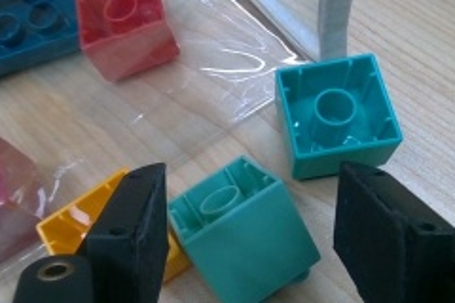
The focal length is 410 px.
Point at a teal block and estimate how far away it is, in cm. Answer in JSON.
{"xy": [236, 220], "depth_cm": 10.8}
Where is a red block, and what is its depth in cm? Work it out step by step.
Position in the image: (124, 31)
Edges: (80, 38), (163, 10)
Size in pixels = √((163 - 80)² + (38 - 10)²) = 88 px
Real size ≈ 3.1 cm
Depth = focal length × real size / size in pixels = 410 × 3.1 / 88 = 14.4 cm
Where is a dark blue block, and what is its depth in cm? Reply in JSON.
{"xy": [4, 31], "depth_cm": 16.6}
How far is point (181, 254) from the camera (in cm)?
11.8
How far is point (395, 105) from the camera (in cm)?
14.8
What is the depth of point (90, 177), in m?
0.150
